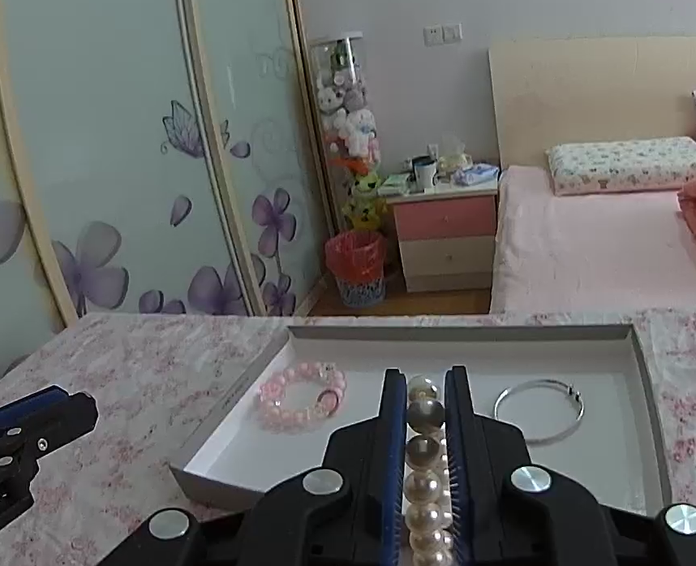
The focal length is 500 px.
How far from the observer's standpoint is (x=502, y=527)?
6.6cm

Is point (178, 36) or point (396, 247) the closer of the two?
point (178, 36)

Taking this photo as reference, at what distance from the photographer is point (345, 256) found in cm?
215.7

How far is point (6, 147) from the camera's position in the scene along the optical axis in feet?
2.908

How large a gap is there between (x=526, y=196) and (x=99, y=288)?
148.4 cm

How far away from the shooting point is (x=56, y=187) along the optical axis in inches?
42.50

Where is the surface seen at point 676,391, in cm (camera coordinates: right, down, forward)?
(25.4, 9.0, 32.7)

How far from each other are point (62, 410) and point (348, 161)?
2149 millimetres

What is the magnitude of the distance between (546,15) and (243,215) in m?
1.559

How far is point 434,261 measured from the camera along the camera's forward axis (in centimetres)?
215.3

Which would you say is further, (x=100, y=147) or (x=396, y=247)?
(x=396, y=247)

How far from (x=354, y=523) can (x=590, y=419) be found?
1.047ft

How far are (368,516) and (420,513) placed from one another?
0.141 ft

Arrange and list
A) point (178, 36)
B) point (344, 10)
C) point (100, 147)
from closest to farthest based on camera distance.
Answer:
point (100, 147) < point (178, 36) < point (344, 10)

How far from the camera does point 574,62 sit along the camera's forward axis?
1.864 meters

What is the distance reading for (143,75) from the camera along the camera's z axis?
4.446 ft

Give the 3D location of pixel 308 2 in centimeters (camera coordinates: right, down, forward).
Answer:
(-23.5, -135.6, 218.1)

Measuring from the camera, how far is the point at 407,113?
2.270 m

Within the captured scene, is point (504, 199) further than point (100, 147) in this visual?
Yes

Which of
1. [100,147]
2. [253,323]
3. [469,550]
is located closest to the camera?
[469,550]

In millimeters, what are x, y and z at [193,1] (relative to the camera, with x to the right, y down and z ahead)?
(-564, -940, 1465)

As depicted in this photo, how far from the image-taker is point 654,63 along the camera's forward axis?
68.19 inches

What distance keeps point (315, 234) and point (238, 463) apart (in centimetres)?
208.8
